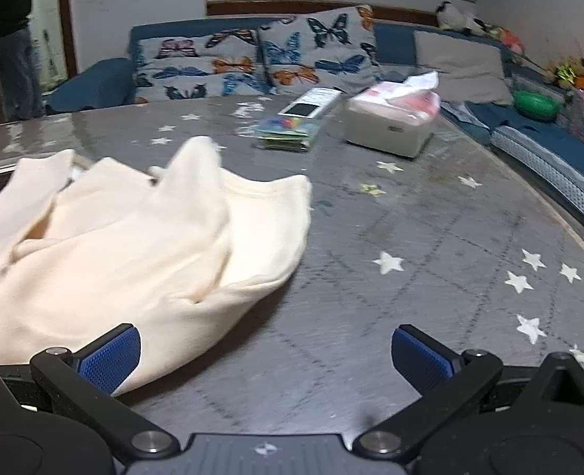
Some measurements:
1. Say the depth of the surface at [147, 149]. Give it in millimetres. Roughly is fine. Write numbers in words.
Four hundred twenty millimetres.
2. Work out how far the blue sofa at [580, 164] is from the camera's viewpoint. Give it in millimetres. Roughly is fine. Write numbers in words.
One thousand two hundred thirty-two millimetres.
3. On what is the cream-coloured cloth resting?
The cream-coloured cloth is resting on the grey table with white star patterns.
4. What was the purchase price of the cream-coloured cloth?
Cannot be determined from the photo.
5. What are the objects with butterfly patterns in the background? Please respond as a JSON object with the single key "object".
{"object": "cushions"}
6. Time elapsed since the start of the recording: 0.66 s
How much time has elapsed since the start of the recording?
The elapsed time since the start of the recording is 0.66 s.
